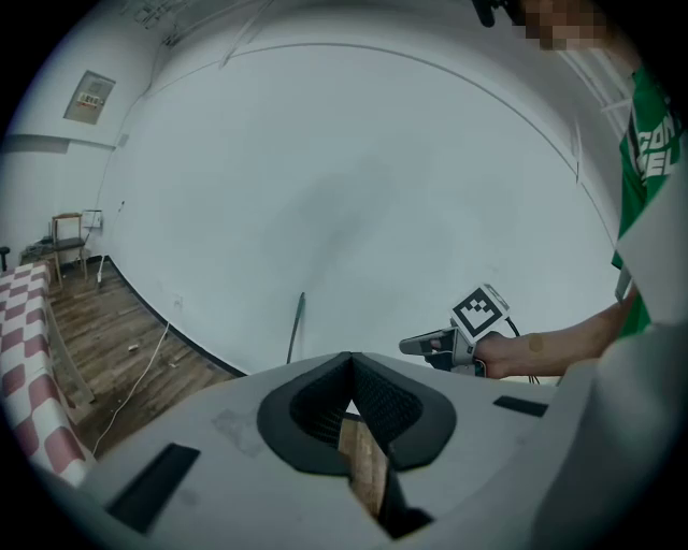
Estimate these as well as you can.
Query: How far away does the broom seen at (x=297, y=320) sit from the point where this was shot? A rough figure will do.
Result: approximately 27 inches
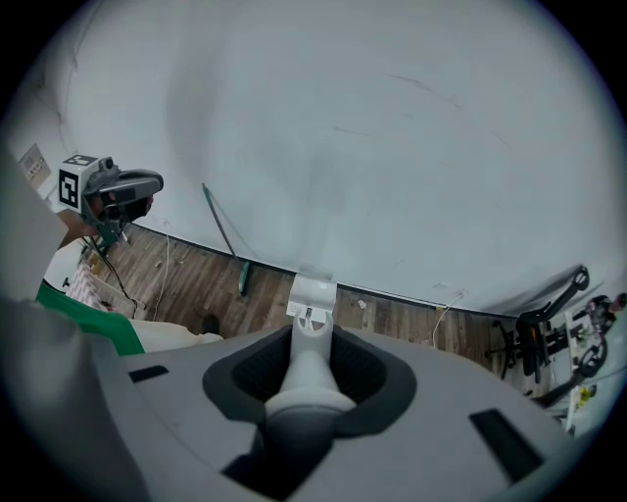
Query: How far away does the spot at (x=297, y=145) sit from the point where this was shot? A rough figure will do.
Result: approximately 16 inches
